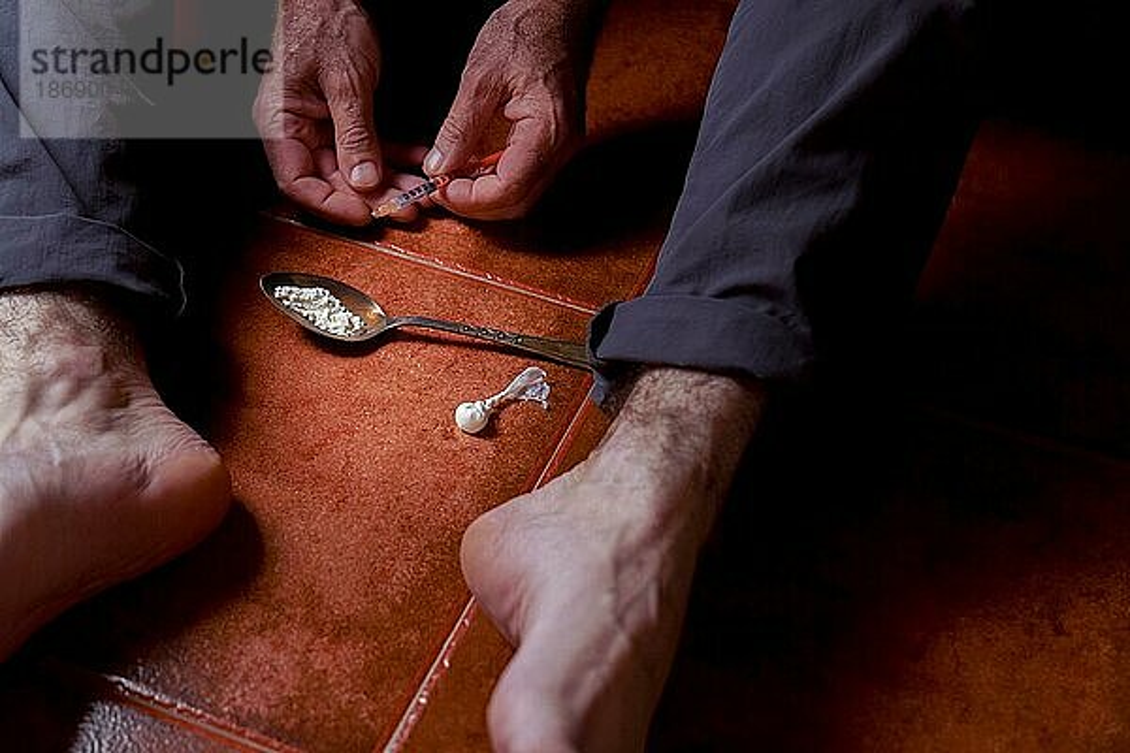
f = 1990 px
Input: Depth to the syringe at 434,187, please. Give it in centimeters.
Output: 109.2 cm
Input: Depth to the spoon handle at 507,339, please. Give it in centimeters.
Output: 102.8 cm
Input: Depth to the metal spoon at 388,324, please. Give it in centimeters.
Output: 102.6 cm
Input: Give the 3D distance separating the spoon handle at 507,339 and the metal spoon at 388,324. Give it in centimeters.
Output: 6.2 cm
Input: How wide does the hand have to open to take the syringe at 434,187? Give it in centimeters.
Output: 0.8 cm
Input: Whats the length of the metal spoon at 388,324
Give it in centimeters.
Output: 17.3 cm
